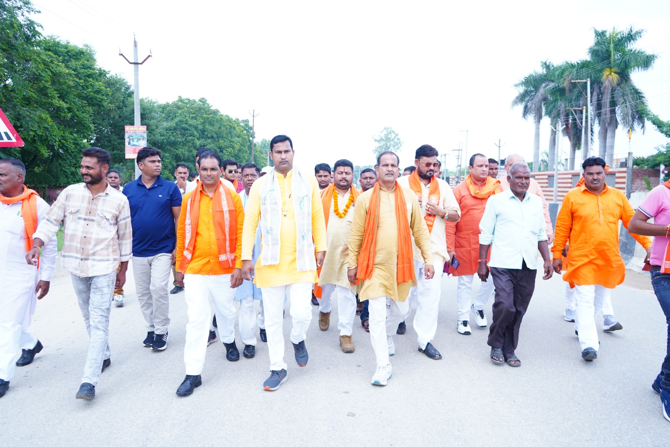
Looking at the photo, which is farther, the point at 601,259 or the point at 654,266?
the point at 601,259

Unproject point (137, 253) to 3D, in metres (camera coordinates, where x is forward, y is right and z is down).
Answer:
(4.90, -2.15, 0.33)

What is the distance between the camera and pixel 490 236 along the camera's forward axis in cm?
487

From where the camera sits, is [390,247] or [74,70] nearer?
[390,247]

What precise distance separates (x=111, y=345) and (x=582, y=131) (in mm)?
44768

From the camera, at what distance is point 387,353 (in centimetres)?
413

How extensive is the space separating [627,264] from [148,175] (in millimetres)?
9960

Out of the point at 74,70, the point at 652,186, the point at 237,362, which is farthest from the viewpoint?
the point at 652,186

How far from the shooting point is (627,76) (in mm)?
38156

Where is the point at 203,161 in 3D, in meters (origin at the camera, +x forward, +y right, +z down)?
(4.35, -1.27, -0.60)

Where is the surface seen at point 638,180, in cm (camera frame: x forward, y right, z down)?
(3650, 2458, -351)

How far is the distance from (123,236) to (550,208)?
15623 millimetres

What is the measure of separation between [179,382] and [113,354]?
117cm

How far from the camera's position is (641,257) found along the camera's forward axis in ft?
31.9

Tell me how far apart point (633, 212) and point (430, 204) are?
220 centimetres

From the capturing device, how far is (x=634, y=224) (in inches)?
150

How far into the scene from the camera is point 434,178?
523cm

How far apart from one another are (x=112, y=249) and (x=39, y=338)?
2.19m

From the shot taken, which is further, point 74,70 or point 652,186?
point 652,186

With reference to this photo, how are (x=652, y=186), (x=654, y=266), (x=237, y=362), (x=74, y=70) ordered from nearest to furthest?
(x=654, y=266), (x=237, y=362), (x=74, y=70), (x=652, y=186)

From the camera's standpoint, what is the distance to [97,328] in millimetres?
3902

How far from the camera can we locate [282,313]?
13.6 feet

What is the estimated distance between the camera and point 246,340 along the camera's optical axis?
4906mm
